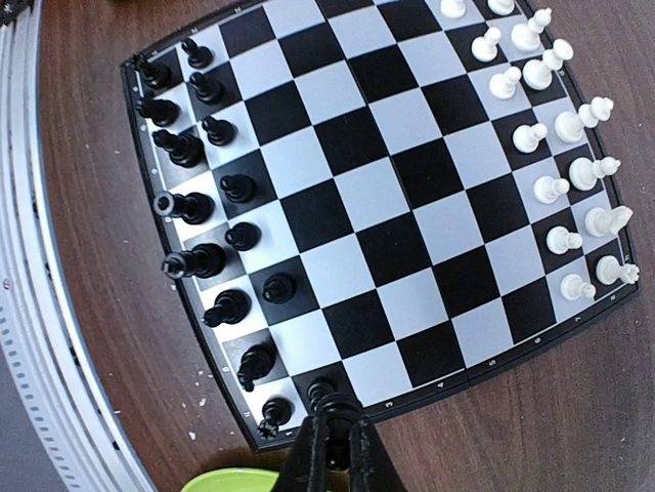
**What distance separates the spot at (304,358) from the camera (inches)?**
7.3 inches.

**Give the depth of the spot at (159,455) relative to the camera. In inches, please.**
8.4 inches.

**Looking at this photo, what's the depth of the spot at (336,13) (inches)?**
7.1 inches.

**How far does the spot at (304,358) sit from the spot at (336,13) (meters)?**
0.205 meters.

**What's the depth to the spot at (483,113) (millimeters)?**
176 millimeters.

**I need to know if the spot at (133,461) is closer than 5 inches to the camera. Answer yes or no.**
No.

